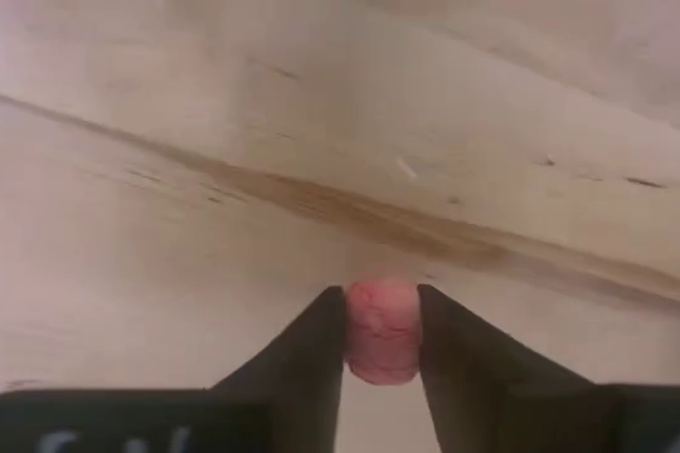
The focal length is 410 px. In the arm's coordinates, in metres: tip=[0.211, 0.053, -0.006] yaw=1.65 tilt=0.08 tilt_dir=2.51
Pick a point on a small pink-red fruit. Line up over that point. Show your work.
Small pink-red fruit: at (380, 339)
Spot straight below the gripper: (382, 298)
Gap right in the picture ≈ -0.003 m
Gap up in the picture ≈ -0.003 m
Picture right, in the arm's axes = (cos(yaw), sin(yaw)) = (cos(1.65), sin(1.65)) = (-0.079, 0.997)
Picture up, in the arm's axes = (-sin(yaw), cos(yaw)) = (-0.997, -0.079)
Move = gap right * picture right + gap up * picture up = -0.003 * (-0.079, 0.997) + (-0.003) * (-0.997, -0.079) = (0.003, -0.003) m
New position = tip + move = (0.211, 0.053) + (0.003, -0.003) = (0.214, 0.050) m
Length of the move = sqrt(0.003^2 + (-0.003)^2) = 0.004 m
Lined up before moving (within 0.02 m)? 0.004 < 0.02, so yes
